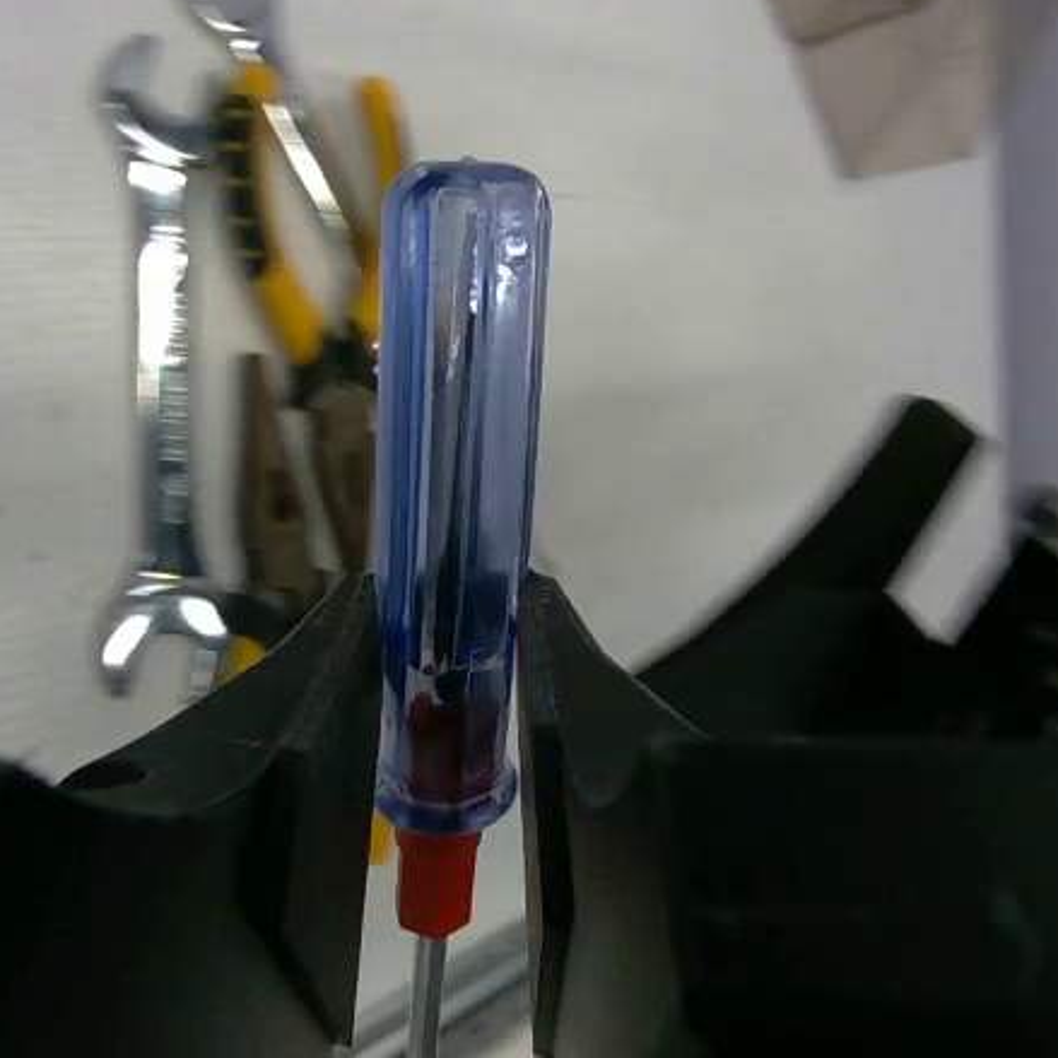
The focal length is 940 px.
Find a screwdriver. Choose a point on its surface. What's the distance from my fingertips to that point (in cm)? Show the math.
Where the fingertips would meet: pixel (445, 596), depth ≈ 14.9 cm
Screwdriver: pixel (463, 225), depth ≈ 11.9 cm
Ahead = object depth − fingertip depth = 11.9 − 14.9 = -3.0 cm
Right of the fingertips ≈ 0.3 cm
Down from the fingertips ≈ -5.0 cm
Total distance = √(ahead² + right² + down²) = √((-3.0)² + 0.3² + (-5.0)²) = 5.8 cm
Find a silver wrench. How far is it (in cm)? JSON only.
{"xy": [169, 598], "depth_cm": 26.3}
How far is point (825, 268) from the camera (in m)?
0.480
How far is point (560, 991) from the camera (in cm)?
7.6
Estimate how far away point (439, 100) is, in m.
0.318
